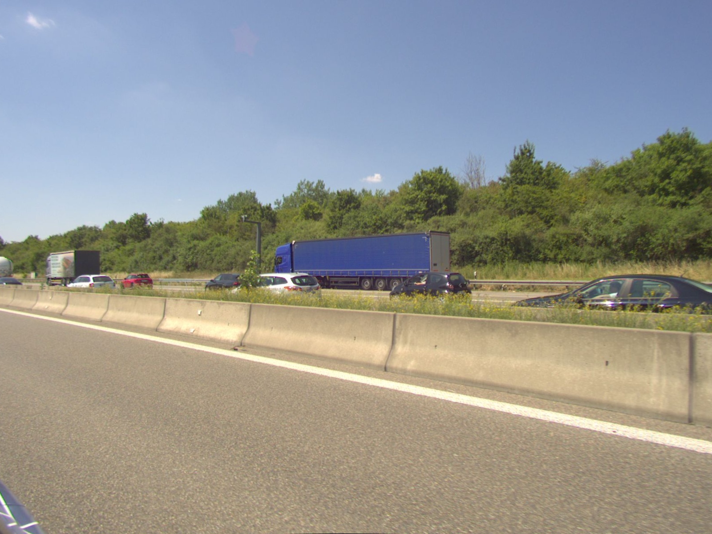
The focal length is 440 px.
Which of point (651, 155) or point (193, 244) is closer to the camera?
point (651, 155)

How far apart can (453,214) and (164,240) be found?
5049cm

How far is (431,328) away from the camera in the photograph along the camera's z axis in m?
6.17

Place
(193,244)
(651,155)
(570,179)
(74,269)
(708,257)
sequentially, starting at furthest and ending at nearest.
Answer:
(193,244)
(74,269)
(570,179)
(651,155)
(708,257)

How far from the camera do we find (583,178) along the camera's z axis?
140 ft

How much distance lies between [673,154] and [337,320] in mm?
37023

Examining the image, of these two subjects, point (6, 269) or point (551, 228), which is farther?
point (6, 269)

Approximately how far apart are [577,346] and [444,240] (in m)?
26.0

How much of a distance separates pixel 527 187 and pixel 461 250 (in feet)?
25.7

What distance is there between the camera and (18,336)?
34.8 ft

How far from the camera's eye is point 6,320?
14.3m

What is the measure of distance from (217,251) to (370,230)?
1028 inches

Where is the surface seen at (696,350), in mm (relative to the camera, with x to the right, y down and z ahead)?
(3216, 766, 4287)

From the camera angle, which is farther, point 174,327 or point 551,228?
point 551,228

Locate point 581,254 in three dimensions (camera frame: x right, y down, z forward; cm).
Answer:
(1699, -93, 3395)

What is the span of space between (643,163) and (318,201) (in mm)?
50169

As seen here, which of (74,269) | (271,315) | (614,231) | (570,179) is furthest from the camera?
(74,269)

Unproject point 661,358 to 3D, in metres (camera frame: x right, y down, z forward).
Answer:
(3.05, 0.89, 4.52)

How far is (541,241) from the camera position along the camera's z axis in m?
36.3

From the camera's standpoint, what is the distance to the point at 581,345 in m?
4.96

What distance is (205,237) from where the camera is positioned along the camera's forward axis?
239 ft

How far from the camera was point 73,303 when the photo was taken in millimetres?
14914

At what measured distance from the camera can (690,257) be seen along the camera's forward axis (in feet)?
98.1
